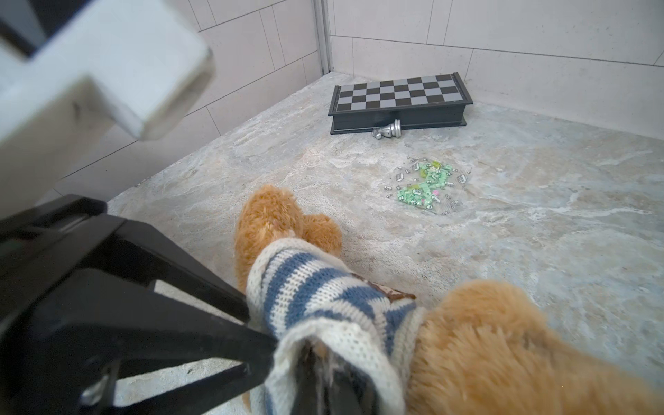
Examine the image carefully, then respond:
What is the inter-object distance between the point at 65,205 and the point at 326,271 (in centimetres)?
11.0

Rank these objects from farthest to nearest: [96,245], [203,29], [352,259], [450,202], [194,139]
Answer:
1. [194,139]
2. [203,29]
3. [450,202]
4. [352,259]
5. [96,245]

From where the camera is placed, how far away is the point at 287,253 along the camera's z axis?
11.2 centimetres

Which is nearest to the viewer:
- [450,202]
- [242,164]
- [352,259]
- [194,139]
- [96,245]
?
[96,245]

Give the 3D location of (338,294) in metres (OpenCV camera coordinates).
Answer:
(0.008, 0.026, 0.092)

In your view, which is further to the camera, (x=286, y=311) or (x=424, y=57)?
(x=424, y=57)

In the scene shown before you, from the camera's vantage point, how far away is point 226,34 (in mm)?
532

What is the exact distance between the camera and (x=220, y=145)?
1.708 ft

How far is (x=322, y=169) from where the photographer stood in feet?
1.33

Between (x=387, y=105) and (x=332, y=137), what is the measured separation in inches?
4.47

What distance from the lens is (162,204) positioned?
1.385ft

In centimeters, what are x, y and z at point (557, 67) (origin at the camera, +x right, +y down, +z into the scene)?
(39.0, -23.9, 38.5)

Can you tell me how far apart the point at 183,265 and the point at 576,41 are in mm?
585

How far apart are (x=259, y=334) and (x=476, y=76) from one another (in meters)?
0.60

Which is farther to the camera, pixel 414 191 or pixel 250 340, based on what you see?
pixel 414 191

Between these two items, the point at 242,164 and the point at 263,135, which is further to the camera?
the point at 263,135

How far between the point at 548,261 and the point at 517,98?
34.4 centimetres

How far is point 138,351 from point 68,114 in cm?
5.9

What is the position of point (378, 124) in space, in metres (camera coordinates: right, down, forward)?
(0.112, -0.177, 0.447)

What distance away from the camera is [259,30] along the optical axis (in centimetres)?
57.1

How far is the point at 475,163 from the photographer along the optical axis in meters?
0.36

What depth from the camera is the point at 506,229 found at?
0.28m

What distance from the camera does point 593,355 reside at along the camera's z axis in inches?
7.74
